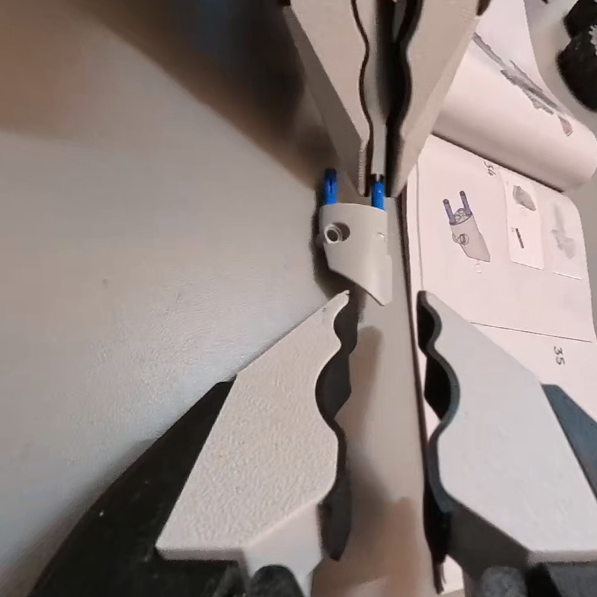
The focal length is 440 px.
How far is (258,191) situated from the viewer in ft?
0.546

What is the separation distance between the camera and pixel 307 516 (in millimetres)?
67

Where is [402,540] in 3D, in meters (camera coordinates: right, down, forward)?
(0.035, 0.080, 0.136)

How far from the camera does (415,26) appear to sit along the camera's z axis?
0.144 m

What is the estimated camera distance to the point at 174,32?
0.178m

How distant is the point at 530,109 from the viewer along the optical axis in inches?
8.52

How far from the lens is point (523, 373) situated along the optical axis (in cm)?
8.8

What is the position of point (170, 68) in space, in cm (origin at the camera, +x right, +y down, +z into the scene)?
(-4.0, -7.7, 17.2)

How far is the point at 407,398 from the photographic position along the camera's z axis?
6.18 inches

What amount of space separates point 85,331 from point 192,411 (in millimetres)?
52

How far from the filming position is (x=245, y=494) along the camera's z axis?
7.1 centimetres

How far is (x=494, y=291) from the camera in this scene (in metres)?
0.195

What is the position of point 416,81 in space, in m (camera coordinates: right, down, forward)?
(0.042, -0.072, 0.151)
